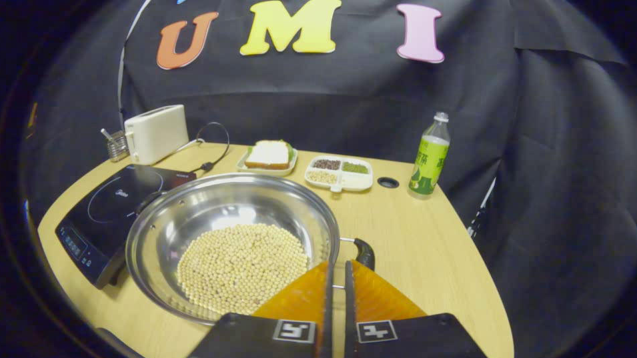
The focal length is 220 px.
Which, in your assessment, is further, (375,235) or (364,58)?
(364,58)

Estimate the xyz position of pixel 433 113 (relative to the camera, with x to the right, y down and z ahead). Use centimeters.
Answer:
(40.7, -27.0, 66.2)

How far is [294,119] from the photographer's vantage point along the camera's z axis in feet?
2.458

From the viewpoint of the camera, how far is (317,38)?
24.06 inches

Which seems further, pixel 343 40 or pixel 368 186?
pixel 343 40

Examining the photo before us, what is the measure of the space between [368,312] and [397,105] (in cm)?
74.5

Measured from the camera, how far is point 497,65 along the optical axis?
48.3 centimetres

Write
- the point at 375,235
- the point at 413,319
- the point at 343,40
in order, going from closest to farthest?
the point at 413,319 → the point at 375,235 → the point at 343,40

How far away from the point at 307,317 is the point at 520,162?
0.864 m

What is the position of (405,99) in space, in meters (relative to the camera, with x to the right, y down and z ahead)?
(0.297, -0.320, 0.661)

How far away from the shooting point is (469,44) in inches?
19.18

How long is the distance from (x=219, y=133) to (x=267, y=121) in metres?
0.212

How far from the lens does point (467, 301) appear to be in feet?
0.639

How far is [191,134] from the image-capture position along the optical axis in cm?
78.2

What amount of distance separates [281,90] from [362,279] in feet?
2.454

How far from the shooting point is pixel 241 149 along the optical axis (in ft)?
2.161

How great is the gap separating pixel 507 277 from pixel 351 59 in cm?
106.3

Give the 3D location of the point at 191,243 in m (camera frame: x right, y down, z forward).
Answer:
(-0.167, 0.093, 0.232)

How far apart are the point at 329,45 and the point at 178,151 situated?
0.666 metres

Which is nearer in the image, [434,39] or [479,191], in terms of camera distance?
[434,39]

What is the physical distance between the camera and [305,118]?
0.744 meters

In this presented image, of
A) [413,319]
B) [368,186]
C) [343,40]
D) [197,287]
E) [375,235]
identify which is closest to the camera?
[413,319]

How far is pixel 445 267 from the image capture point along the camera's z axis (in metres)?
0.260
